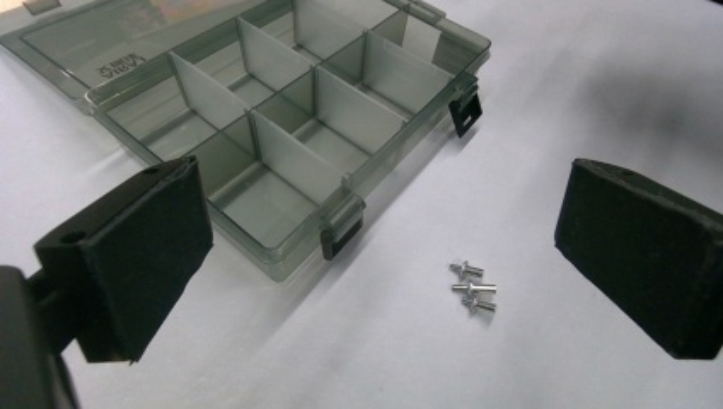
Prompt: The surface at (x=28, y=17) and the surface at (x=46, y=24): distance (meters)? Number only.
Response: 0.016

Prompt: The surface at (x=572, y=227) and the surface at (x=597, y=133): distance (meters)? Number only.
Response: 0.220

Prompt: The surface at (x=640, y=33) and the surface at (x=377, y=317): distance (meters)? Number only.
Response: 0.374

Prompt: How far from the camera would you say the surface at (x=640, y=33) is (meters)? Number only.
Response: 0.346

